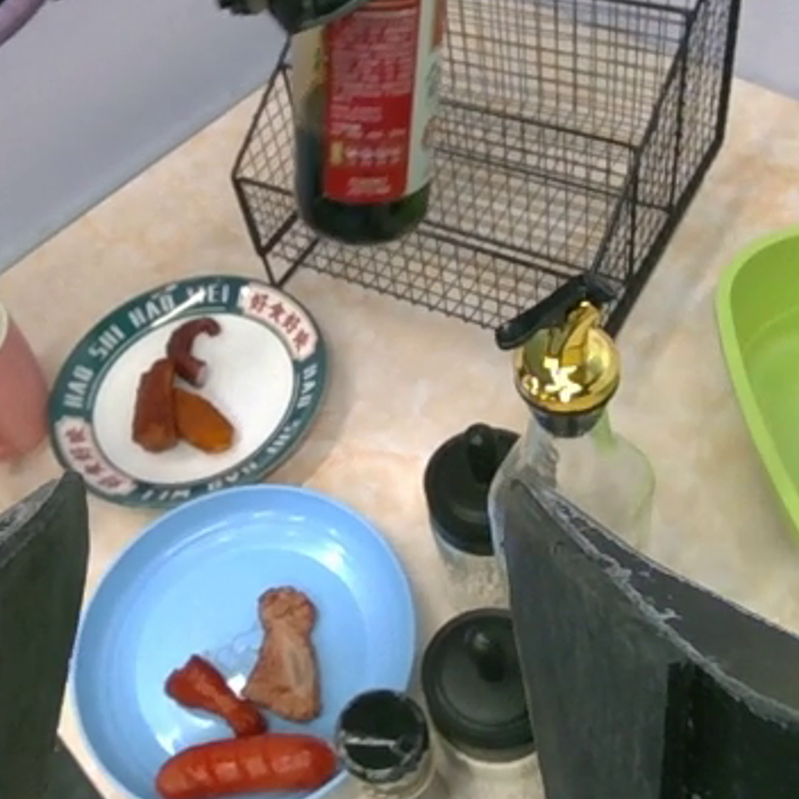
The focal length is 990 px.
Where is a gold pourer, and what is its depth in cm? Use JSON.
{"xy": [557, 334], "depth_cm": 32.0}
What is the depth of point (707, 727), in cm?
7.4
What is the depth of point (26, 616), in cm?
11.3
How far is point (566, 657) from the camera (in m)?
0.113
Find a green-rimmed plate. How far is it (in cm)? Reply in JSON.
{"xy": [262, 355], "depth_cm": 70.2}
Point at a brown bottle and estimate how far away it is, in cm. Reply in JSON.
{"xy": [364, 71], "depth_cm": 39.1}
